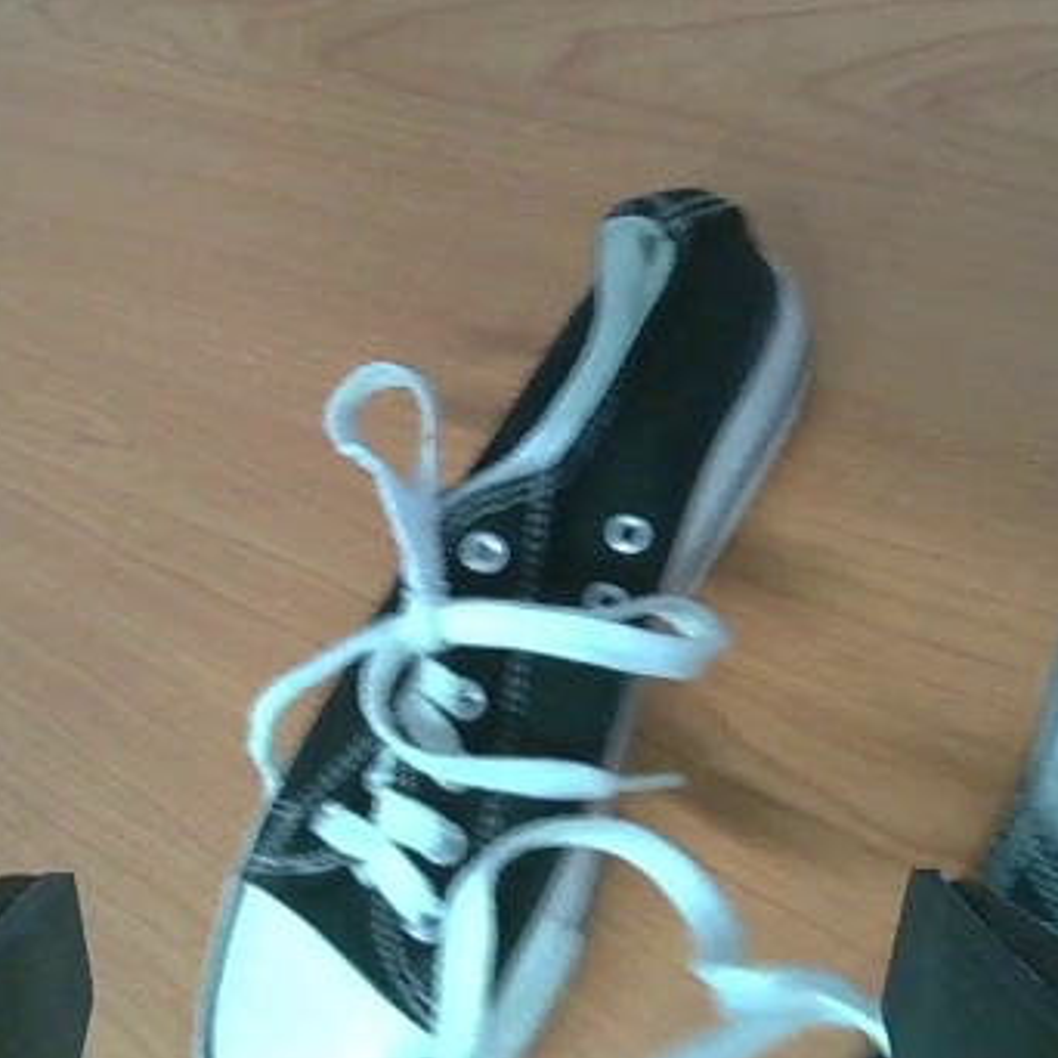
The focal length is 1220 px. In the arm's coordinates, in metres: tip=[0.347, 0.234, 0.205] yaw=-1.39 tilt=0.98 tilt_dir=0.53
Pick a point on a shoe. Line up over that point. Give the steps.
Shoe: pixel (481, 706)
Where the gripper would land: (913, 1036)
Error right in the image ~ -0.081 m
Error up in the image ~ 0.070 m
Image right, in the arm's axes = (cos(yaw), sin(yaw)) = (cos(-1.39), sin(-1.39)) = (0.180, -0.984)
Image up, in the arm's axes = (-sin(yaw), cos(yaw)) = (0.984, 0.180)
Move = error right * image right + error up * image up = -0.081 * (0.180, -0.984) + 0.070 * (0.984, 0.180) = (0.054, 0.092) m
Goal = tip + move = (0.347, 0.234) + (0.054, 0.092) = (0.401, 0.326) m
Distance to move = sqrt(0.054**2 + 0.092**2) = 0.107 m
Lined up already (within 0.02 m)? 0.107 >= 0.02, so no
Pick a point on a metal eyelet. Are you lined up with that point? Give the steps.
Metal eyelet: pixel (626, 530)
Where the gripper would land: (913, 1036)
Error right in the image ~ -0.045 m
Error up in the image ~ 0.109 m
Image right, in the arm's axes = (cos(yaw), sin(yaw)) = (cos(-1.39), sin(-1.39)) = (0.180, -0.984)
Image up, in the arm's axes = (-sin(yaw), cos(yaw)) = (0.984, 0.180)
Move = error right * image right + error up * image up = -0.045 * (0.180, -0.984) + 0.109 * (0.984, 0.180) = (0.099, 0.064) m
Goal = tip + move = (0.347, 0.234) + (0.099, 0.064) = (0.446, 0.298) m
Distance to move = sqrt(0.099**2 + 0.064**2) = 0.118 m
Lined up (within 0.02 m)? 0.118 >= 0.02, so no
